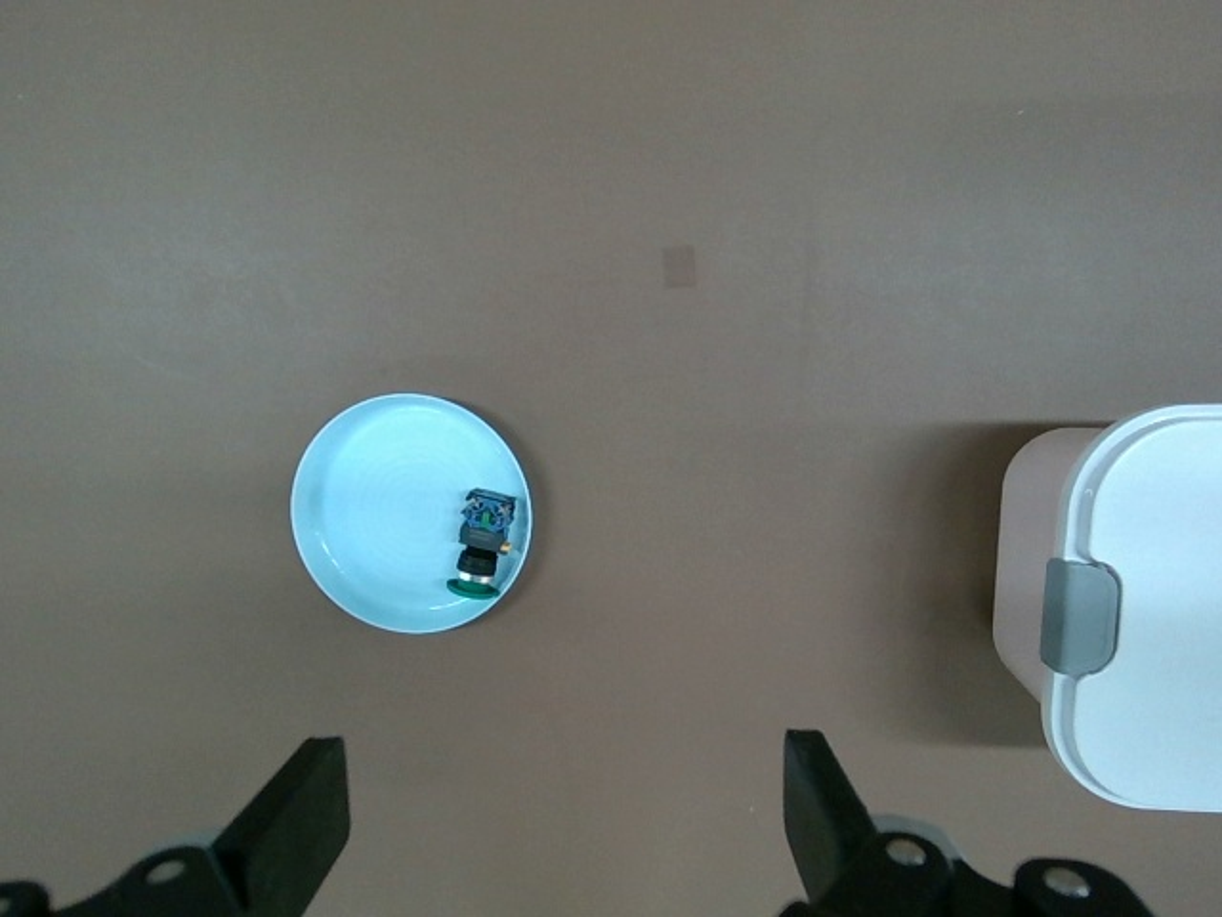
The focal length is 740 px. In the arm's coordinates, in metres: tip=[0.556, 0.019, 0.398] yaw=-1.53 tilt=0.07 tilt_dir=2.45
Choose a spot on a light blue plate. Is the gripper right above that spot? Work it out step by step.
Light blue plate: pixel (388, 472)
Where the gripper would land: (629, 473)
Offset right in the picture ≈ -0.186 m
Offset up in the picture ≈ 0.003 m
Picture right, in the arm's axes = (cos(yaw), sin(yaw)) = (cos(-1.53), sin(-1.53)) = (0.041, -0.999)
Picture up, in the arm's axes = (-sin(yaw), cos(yaw)) = (0.999, 0.041)
Move = offset right · picture right + offset up · picture up = -0.186 · (0.041, -0.999) + 0.003 · (0.999, 0.041) = (-0.005, 0.186) m
Goal = tip + move = (0.556, 0.019) + (-0.005, 0.186) = (0.551, 0.205) m
Distance to move = √((-0.005)² + 0.186²) = 0.186 m
Lined up (within 0.02 m)? 0.186 ≥ 0.02, so no
